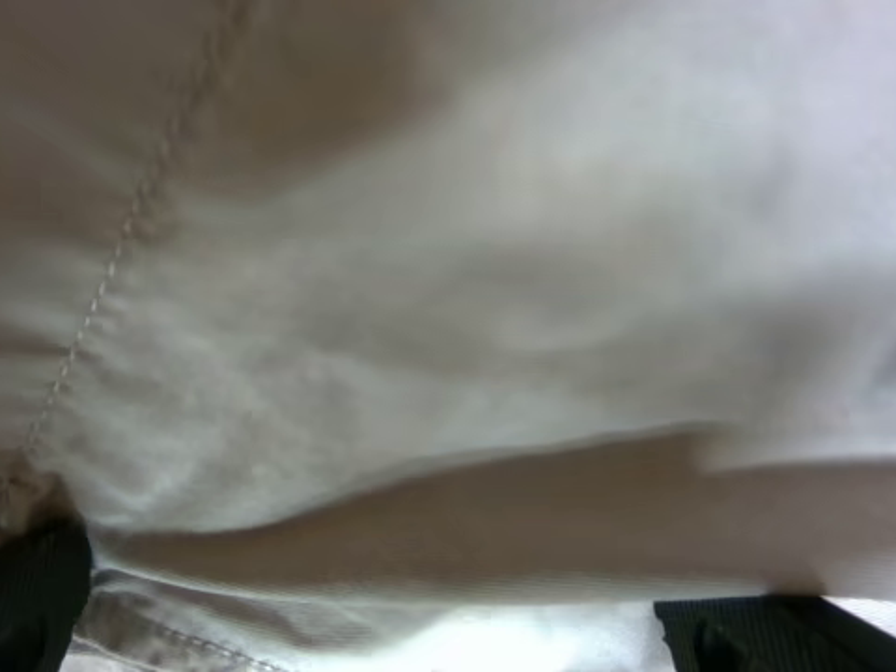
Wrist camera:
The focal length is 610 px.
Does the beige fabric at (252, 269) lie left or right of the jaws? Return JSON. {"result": "left"}
